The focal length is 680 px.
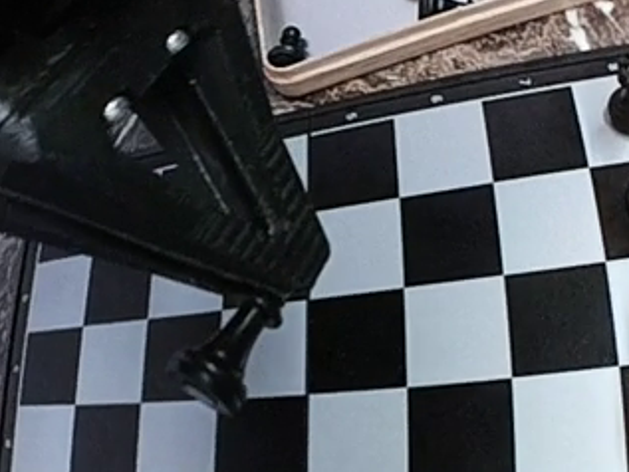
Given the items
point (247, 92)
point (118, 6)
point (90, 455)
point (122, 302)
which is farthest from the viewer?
point (122, 302)

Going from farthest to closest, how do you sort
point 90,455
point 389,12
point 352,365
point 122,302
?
point 389,12 > point 122,302 > point 90,455 > point 352,365

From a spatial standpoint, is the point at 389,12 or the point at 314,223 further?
the point at 389,12

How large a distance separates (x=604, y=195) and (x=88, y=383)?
0.636 ft

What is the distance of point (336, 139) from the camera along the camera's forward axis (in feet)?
0.80

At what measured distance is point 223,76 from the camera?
14.7cm

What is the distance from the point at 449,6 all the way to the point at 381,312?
12.4 centimetres

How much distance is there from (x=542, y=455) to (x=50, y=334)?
0.632 ft

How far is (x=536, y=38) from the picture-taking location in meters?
0.25

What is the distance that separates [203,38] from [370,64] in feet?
0.44

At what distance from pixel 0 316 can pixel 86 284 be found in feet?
0.23

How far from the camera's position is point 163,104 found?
0.16 metres

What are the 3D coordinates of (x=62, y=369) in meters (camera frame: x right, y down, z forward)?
(-0.099, 0.052, 0.252)

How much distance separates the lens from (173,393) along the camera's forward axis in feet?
0.75

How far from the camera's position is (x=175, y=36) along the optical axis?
13.2 centimetres

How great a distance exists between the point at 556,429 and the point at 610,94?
0.11 m

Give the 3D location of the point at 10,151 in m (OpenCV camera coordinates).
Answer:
(-0.051, -0.015, 0.107)

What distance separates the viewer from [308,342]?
21.7 cm

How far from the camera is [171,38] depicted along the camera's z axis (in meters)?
0.13

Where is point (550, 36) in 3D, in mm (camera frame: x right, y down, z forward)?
(91, -77, 245)

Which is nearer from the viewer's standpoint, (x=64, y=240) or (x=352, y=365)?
(x=64, y=240)

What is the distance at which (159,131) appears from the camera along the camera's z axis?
17.0cm

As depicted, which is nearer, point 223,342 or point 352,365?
point 223,342
